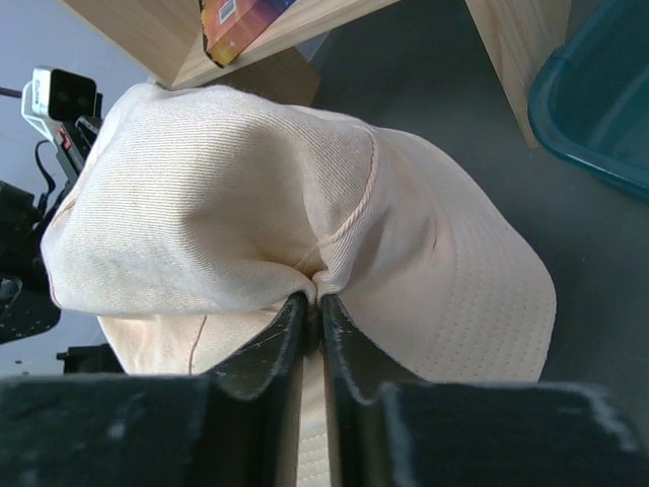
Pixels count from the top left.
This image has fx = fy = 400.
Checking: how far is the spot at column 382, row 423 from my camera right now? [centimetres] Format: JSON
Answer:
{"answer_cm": 3.5}
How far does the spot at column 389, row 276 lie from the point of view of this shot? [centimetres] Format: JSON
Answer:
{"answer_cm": 15.2}
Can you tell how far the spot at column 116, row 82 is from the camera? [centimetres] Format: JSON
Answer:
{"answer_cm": 66.4}
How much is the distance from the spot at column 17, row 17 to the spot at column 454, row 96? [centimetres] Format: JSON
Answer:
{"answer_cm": 62.2}
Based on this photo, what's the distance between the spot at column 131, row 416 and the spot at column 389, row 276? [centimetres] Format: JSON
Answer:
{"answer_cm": 12.7}
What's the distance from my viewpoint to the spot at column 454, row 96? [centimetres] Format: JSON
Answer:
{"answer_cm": 49.1}
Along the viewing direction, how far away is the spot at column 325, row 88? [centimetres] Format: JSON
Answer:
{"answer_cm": 68.2}
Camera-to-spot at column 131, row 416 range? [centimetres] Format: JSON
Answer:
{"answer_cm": 3.2}
